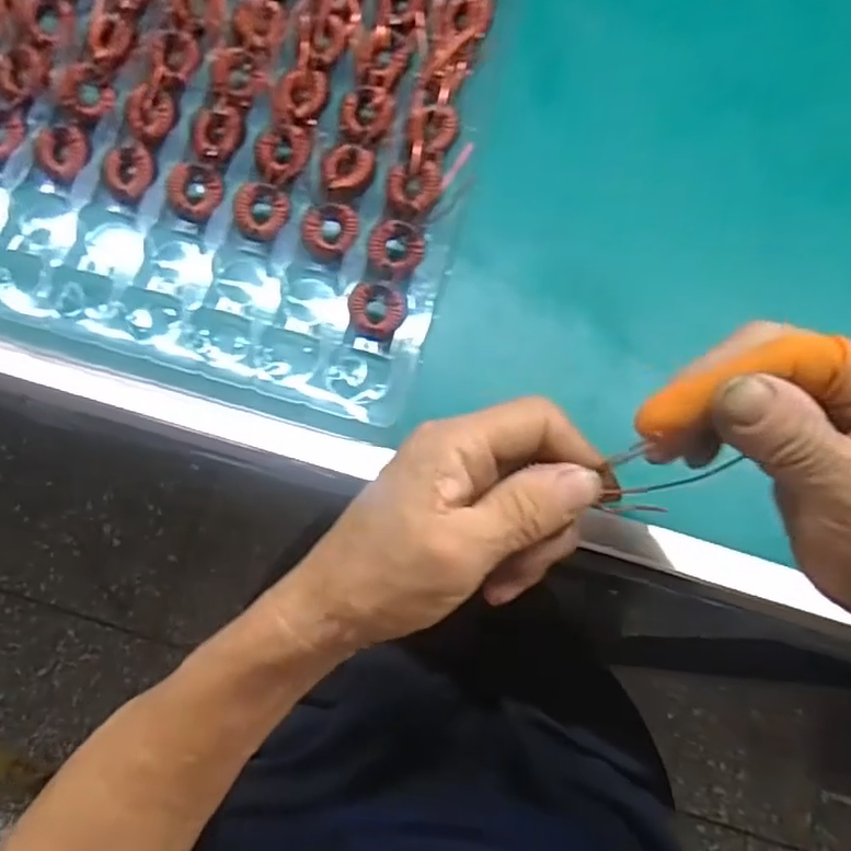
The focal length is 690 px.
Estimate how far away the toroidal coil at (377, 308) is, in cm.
32.3
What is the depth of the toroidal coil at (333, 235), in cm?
33.0
